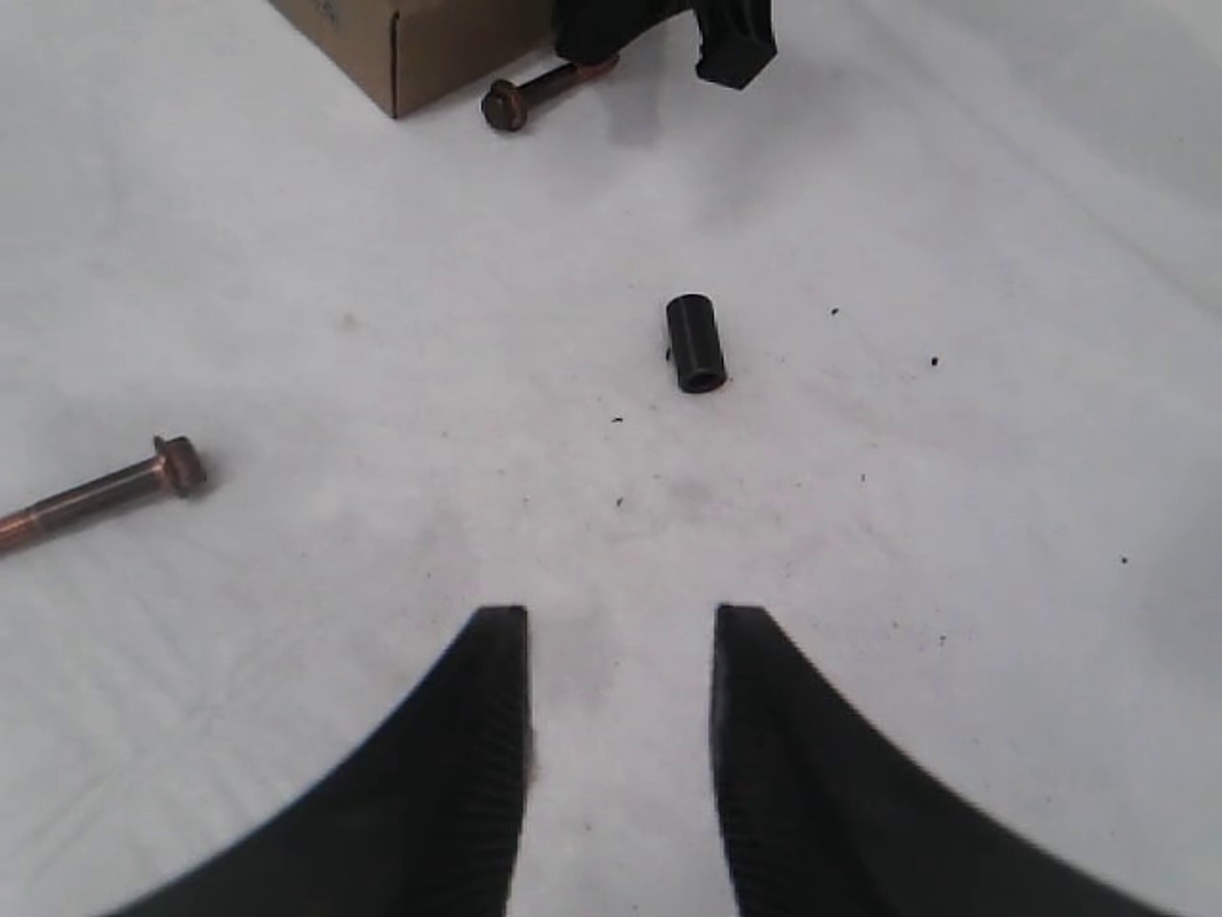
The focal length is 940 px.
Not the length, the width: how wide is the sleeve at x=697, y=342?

0.019 m

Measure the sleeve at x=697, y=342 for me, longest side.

0.037 m

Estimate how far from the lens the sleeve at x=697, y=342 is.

0.339 m

